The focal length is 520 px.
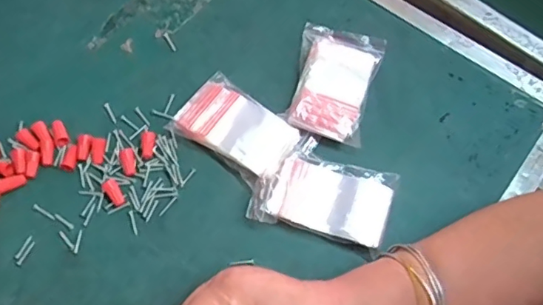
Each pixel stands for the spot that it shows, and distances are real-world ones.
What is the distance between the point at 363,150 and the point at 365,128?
0.020 metres

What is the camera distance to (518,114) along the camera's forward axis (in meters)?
0.465

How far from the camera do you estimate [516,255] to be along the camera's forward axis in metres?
0.353

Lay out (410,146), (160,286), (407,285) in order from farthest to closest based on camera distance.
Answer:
(410,146), (160,286), (407,285)

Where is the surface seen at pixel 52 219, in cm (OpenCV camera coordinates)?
(-18.2, 5.6, 42.9)

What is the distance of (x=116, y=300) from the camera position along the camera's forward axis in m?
0.403

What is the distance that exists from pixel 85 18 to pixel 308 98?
0.800 feet

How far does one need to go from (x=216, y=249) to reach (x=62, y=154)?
16.1cm

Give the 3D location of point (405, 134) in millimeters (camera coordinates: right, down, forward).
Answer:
(118, -16, 456)

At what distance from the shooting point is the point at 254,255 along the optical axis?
0.418 m

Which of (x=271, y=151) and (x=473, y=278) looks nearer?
(x=473, y=278)

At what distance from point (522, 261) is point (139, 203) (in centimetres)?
29.6

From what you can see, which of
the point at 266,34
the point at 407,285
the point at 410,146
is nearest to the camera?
the point at 407,285

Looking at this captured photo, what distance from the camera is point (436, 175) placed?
1.465ft

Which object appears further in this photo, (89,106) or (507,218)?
(89,106)

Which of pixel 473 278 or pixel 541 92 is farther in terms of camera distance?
pixel 541 92

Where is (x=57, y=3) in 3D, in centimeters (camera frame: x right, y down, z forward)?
(-21.6, -15.1, 52.2)

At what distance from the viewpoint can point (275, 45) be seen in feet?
1.630

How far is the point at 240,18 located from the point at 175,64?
81mm

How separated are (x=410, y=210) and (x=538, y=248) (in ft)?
0.362

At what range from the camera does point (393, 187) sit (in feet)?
1.409

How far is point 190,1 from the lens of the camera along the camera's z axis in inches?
20.45

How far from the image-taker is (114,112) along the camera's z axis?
46.9 centimetres
